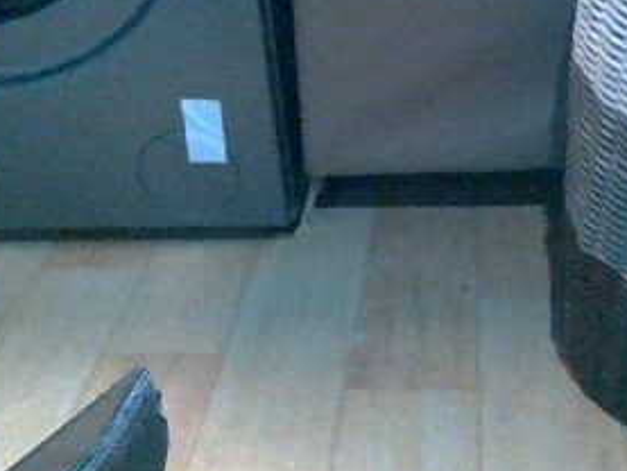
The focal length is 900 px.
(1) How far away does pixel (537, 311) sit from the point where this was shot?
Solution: Around 36.7 inches.
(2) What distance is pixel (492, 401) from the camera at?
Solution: That's 33.1 inches.
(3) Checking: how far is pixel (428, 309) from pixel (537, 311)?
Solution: ~4.5 inches
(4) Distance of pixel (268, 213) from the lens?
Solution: Roughly 41.2 inches from the viewpoint.
